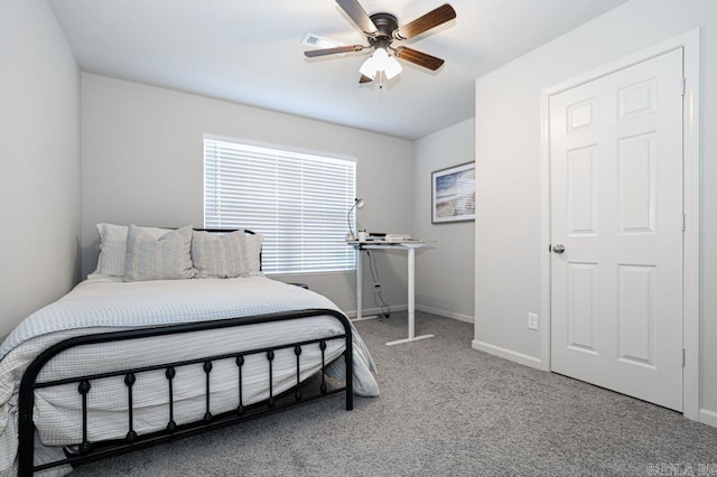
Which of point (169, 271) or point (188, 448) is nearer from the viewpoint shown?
point (188, 448)

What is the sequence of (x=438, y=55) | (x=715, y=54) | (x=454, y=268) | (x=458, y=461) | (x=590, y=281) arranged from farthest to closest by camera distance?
1. (x=454, y=268)
2. (x=438, y=55)
3. (x=590, y=281)
4. (x=715, y=54)
5. (x=458, y=461)

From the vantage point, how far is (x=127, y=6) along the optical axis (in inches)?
81.1

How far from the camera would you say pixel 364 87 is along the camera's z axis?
10.2 ft

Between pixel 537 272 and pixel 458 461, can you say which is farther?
pixel 537 272

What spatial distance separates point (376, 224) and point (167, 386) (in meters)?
3.31

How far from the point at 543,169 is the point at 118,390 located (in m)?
2.79

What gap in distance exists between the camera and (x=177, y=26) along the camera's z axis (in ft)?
7.37

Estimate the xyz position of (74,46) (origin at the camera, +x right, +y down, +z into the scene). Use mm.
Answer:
(-2098, -1420, 2463)

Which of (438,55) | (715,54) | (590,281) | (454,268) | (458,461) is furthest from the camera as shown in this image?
(454,268)

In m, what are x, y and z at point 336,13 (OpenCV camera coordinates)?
(-0.14, -1.43, 2.13)

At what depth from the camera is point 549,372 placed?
2.40 metres

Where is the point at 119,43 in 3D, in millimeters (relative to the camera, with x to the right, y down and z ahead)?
(-1741, -1423, 2426)

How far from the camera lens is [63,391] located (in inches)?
47.8

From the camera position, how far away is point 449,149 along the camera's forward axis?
419 centimetres

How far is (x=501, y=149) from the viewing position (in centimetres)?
277

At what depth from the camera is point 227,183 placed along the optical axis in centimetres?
346

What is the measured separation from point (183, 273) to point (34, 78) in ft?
4.62

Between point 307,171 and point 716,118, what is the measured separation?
10.8ft

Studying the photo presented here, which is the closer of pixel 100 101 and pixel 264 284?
pixel 264 284

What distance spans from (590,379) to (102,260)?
354 cm

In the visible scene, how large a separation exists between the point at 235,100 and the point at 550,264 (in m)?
3.24

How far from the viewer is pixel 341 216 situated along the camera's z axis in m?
4.17
